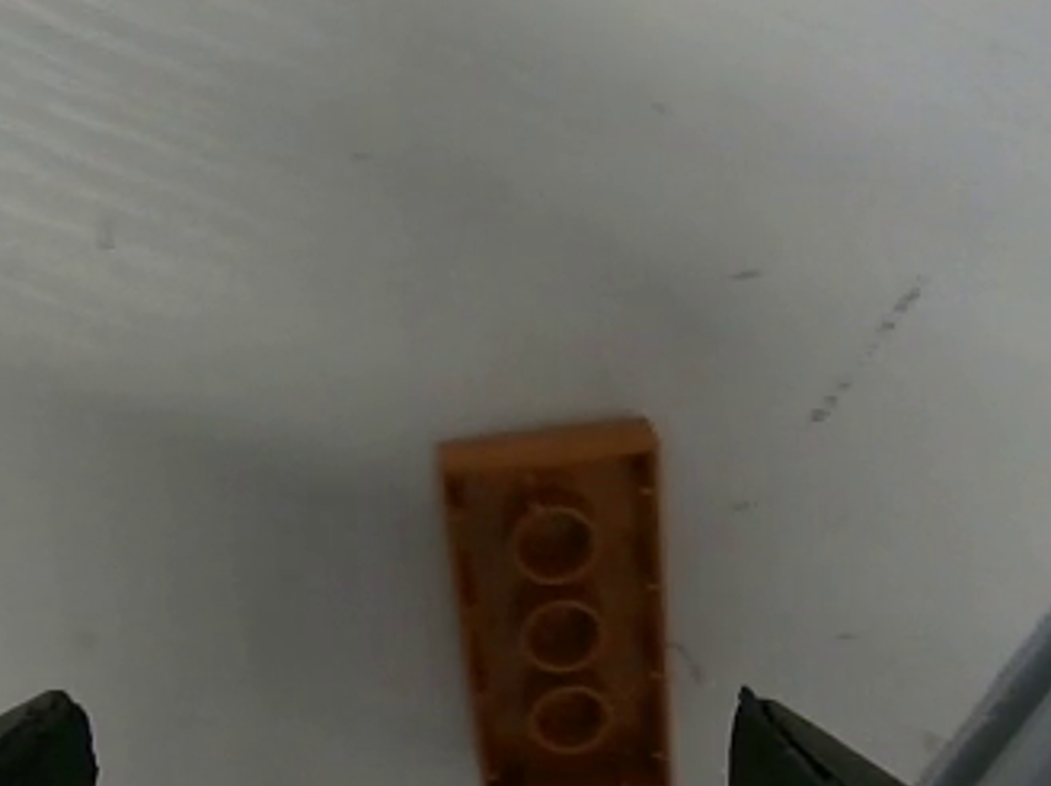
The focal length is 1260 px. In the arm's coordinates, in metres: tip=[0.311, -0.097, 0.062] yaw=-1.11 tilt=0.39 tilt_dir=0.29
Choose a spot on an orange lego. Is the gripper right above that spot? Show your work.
Orange lego: pixel (557, 506)
Where the gripper would land: (399, 526)
Error right in the picture: about 0.022 m
Error up in the picture: about 0.009 m
Picture right, in the arm's axes = (cos(yaw), sin(yaw)) = (cos(-1.11), sin(-1.11)) = (0.445, -0.896)
Picture up, in the arm's axes = (-sin(yaw), cos(yaw)) = (0.896, 0.445)
Move = error right * picture right + error up * picture up = 0.022 * (0.445, -0.896) + 0.009 * (0.896, 0.445) = (0.018, -0.016) m
New position = tip + move = (0.311, -0.097) + (0.018, -0.016) = (0.329, -0.113) m
Distance to move = sqrt(0.018^2 + (-0.016)^2) = 0.024 m
Lined up (within 0.02 m)? 0.024 >= 0.02, so no
